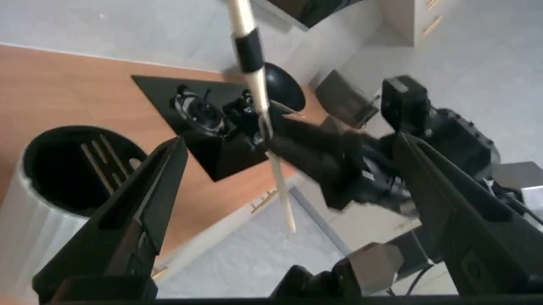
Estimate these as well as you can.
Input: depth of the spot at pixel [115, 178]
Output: 29.0 centimetres
